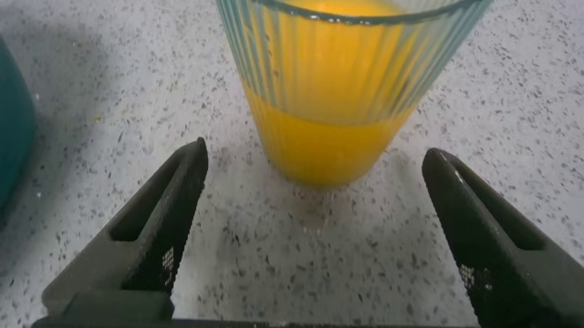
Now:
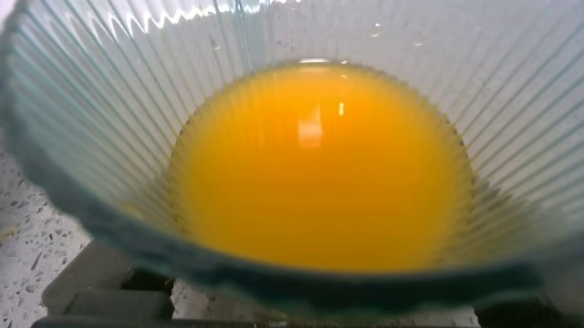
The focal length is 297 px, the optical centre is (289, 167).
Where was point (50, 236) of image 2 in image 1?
[128, 121]
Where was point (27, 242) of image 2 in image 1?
[112, 124]
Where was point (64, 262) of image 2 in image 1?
[141, 138]
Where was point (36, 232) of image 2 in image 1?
[117, 118]
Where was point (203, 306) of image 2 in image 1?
[243, 167]
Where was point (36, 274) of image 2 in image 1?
[122, 144]
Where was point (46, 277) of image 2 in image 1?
[129, 146]
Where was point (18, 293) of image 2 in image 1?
[112, 155]
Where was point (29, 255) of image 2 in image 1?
[115, 132]
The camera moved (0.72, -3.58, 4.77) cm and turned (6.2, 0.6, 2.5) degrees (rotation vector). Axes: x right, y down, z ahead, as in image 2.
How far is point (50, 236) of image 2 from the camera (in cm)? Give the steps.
In image 1: (128, 121)
Lens distortion: small
With the camera's turn undone = (128, 121) rotated by (-6.2, -0.6, -2.5) degrees = (124, 160)
Shift in y = 160 − 236 = -76 px
Pixels from centre = 160 − 167 = -7 px
Depth = (focal length × move down − pixels from centre × move ahead) / shift = (297 × (-3.58) − (-7) × 4.77) / (-76) = (-1063.26 − (-33.39)) / (-76) = -1029.87 / (-76) = 13.6 cm
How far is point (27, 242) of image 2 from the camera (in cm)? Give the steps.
In image 1: (112, 124)
Lens distortion: small
With the camera's turn undone = (112, 124) rotated by (-6.2, -0.6, -2.5) degrees = (108, 164)
Shift in x = 108 − 27 = 81 px
Pixels from centre = 108 − 289 = -181 px
Depth = (focal length × move right − pixels from centre × move ahead) / shift = (297 × 0.72 − (-181) × 4.77) / 81 = (213.84 − (-863.37)) / 81 = 1077.21 / 81 = 13.3 cm
